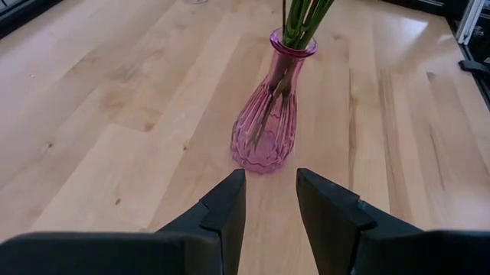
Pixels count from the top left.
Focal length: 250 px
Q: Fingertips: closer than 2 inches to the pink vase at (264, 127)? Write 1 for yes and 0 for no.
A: 0
